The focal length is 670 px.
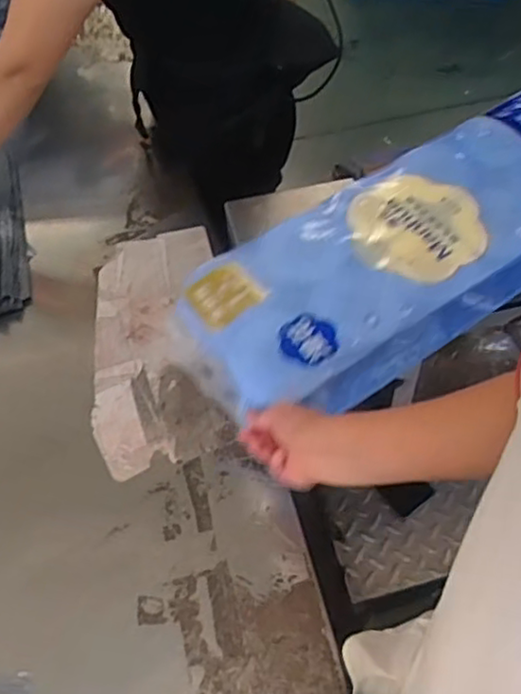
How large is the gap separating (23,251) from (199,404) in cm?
38.4

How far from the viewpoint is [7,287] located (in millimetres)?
979

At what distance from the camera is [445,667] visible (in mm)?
299

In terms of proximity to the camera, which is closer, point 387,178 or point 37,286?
point 387,178

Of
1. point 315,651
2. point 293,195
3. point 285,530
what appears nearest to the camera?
point 315,651

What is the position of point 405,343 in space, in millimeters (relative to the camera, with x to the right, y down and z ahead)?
(166, -5, 749)

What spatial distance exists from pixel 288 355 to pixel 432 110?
2.261m

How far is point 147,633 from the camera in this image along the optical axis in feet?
2.396

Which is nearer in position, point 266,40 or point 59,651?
point 59,651

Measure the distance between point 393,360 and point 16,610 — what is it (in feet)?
1.615

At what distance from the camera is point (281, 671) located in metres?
0.703

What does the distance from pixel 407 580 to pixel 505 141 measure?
66.6 cm

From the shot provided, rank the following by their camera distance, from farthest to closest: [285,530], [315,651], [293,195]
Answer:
[293,195]
[285,530]
[315,651]

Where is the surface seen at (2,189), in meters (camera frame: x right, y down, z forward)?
(-0.409, -0.254, 1.083)

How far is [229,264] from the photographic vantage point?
0.769m

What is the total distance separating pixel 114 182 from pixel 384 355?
1.168 metres

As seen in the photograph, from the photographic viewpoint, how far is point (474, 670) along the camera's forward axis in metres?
0.281

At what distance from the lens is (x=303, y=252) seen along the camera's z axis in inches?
30.32

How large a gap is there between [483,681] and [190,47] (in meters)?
0.988

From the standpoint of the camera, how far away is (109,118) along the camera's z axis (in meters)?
1.640

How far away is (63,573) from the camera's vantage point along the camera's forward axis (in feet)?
2.520

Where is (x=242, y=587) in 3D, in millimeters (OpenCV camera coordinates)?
(-18, 265, 752)
